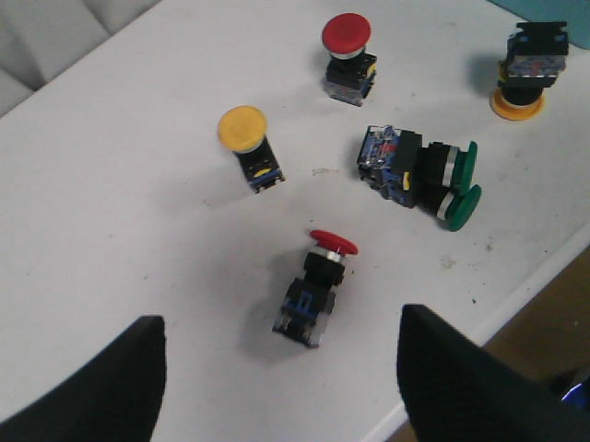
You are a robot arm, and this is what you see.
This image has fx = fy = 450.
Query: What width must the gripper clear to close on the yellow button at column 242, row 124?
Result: 3.5 centimeters
